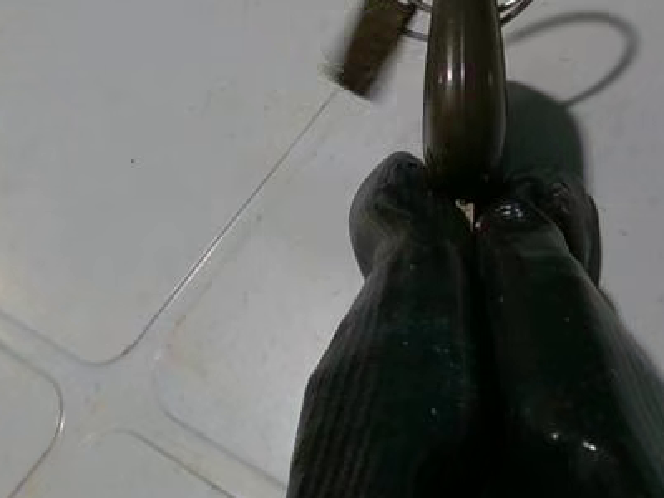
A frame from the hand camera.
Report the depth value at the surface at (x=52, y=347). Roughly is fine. Its depth is about 14 centimeters.
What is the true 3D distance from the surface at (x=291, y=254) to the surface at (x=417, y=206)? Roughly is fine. Somewhere around 4 centimeters.
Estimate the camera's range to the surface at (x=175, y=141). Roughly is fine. 15 centimeters.
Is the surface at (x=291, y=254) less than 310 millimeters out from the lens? yep
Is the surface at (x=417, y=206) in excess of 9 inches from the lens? nope
